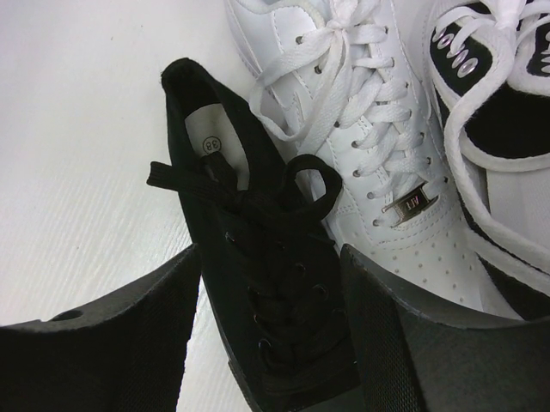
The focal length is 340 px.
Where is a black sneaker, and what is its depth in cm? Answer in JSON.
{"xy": [271, 269], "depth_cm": 17.5}
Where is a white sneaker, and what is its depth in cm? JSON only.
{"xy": [329, 59], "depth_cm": 13.9}
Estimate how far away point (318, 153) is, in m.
0.166
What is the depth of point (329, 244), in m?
0.189
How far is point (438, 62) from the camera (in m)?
0.167
